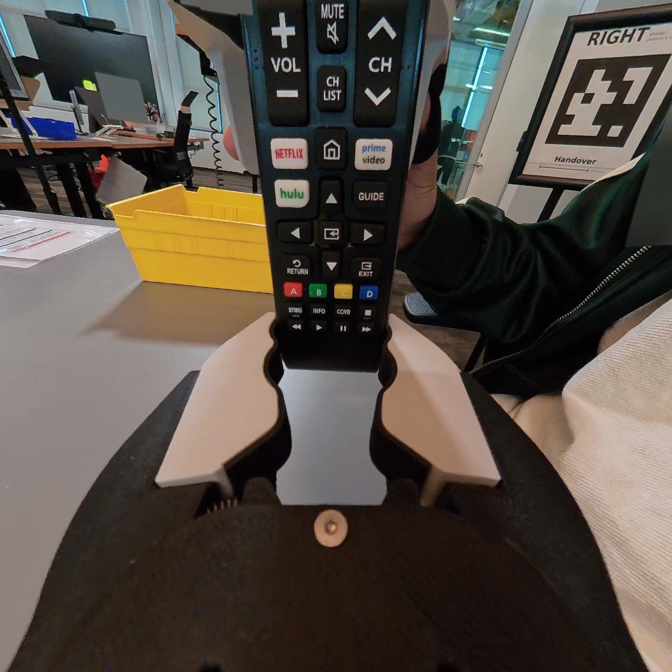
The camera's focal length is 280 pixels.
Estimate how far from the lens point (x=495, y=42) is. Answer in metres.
Around 4.078 metres.
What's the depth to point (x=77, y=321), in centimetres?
Close to 31.6 centimetres.
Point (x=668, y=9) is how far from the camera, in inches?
The camera is 20.7 inches from point (x=668, y=9).
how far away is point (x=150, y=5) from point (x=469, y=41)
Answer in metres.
The distance is about 5.054 metres.
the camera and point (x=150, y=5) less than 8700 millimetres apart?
yep
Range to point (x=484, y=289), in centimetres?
Depth: 27.5 centimetres.
